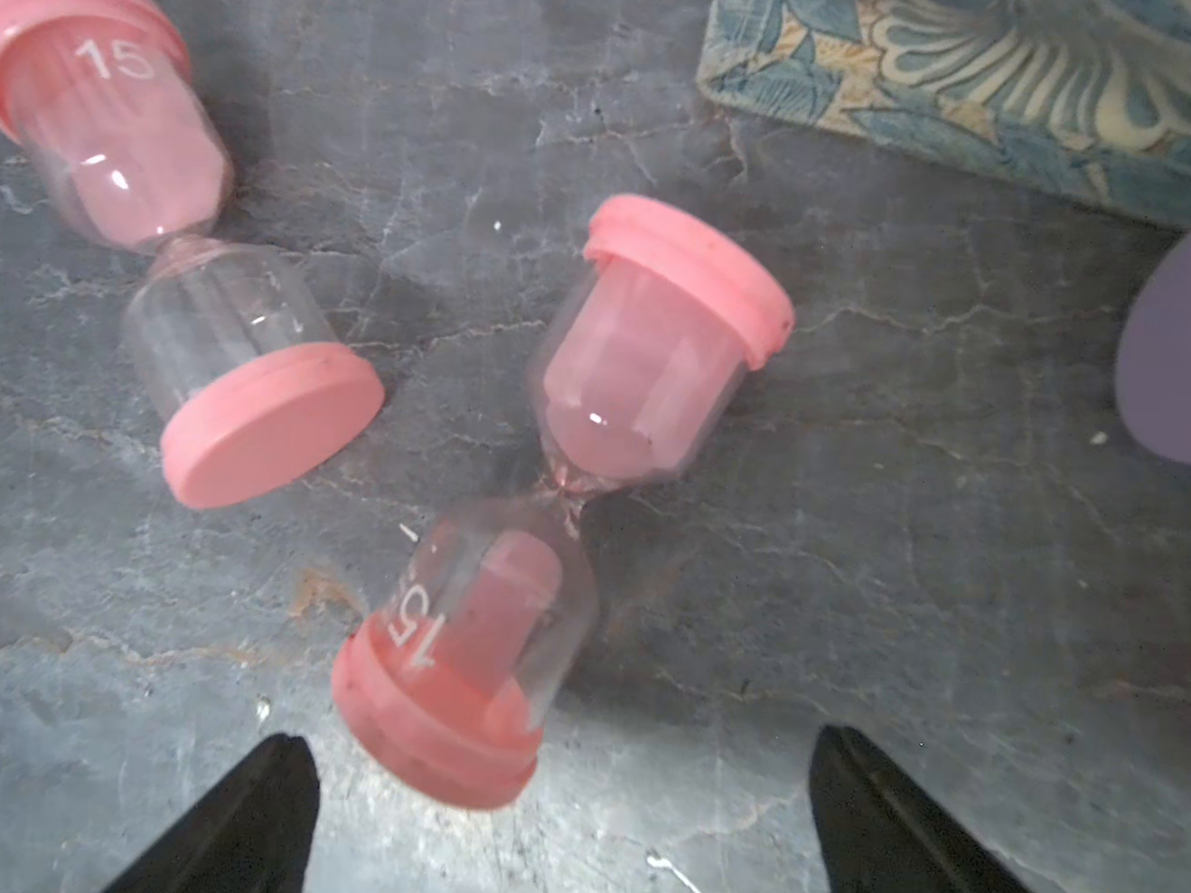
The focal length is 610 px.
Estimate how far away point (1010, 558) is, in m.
0.13
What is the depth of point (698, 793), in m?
0.13
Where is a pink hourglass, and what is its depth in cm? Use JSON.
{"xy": [450, 672], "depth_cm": 10.8}
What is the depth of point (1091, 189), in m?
0.13
